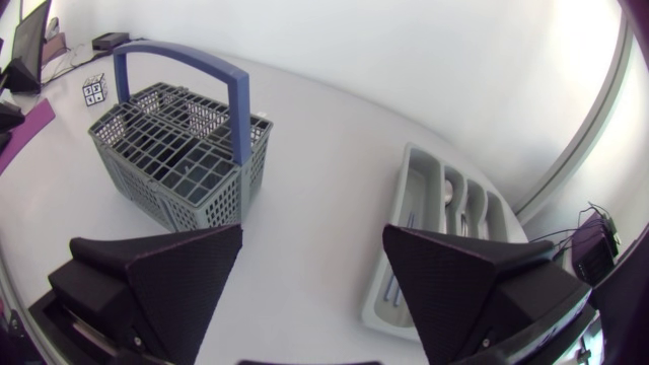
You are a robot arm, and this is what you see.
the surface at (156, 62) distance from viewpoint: 23 inches.
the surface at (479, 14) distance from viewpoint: 16 inches.
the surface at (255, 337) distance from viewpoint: 8 inches.
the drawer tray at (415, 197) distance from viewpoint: 17 inches.
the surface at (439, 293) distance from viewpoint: 2 inches.
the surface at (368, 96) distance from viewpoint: 27 inches.
